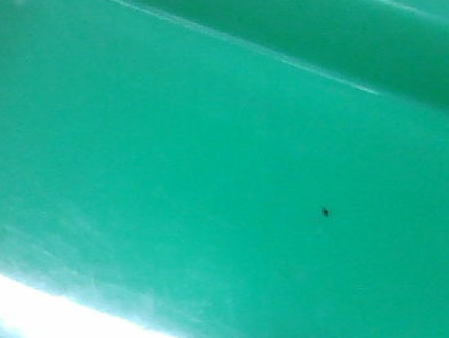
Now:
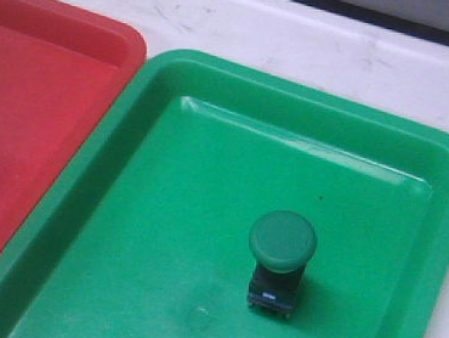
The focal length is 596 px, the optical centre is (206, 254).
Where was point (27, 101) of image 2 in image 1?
out of view
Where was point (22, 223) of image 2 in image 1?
out of view
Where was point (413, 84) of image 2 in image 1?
out of view
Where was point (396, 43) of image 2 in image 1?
out of view
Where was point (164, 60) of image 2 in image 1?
out of view
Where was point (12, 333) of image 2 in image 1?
out of view
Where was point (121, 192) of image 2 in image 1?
out of view
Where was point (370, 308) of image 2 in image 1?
out of view
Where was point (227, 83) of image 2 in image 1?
out of view
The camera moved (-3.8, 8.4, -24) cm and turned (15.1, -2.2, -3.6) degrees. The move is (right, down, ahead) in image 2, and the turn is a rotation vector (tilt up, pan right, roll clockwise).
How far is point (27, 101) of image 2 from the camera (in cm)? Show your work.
Match in image 1: out of view, so can't triangulate
Depth ≈ 48.8 cm
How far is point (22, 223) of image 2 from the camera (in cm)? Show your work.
Match in image 1: out of view, so can't triangulate
Depth ≈ 40.0 cm
